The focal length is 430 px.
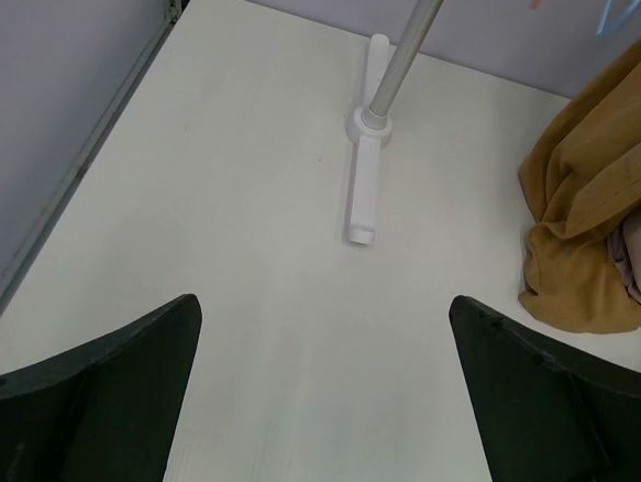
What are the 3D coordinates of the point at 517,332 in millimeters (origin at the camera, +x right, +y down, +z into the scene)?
(49, 23, 105)

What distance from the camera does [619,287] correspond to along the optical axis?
0.497 m

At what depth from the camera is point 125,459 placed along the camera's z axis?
3.76 inches

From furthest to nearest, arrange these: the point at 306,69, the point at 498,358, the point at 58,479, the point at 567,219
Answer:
1. the point at 306,69
2. the point at 567,219
3. the point at 498,358
4. the point at 58,479

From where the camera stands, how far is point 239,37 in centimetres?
63.8

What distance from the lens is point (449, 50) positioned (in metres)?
0.687

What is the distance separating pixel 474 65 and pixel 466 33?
0.198 feet

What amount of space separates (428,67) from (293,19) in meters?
0.227

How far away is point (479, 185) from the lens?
577 mm

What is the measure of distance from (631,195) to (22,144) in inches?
23.54

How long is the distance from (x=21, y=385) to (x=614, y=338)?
589 millimetres

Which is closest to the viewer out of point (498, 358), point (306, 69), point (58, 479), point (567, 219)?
point (58, 479)

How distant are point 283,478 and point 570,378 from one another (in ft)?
1.145

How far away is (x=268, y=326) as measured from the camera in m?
0.432

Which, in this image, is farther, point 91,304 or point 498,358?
point 91,304

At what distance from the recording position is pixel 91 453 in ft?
0.270

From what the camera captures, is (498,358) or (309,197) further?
(309,197)

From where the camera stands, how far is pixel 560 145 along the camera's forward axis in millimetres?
534

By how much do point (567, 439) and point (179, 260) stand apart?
421 millimetres

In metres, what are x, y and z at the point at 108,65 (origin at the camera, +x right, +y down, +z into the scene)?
(-0.267, -0.221, 0.550)

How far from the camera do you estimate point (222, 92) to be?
1.897 ft

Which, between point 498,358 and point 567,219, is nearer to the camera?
point 498,358

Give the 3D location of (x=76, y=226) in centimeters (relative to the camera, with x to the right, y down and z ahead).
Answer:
(-25.3, -1.5, 45.0)
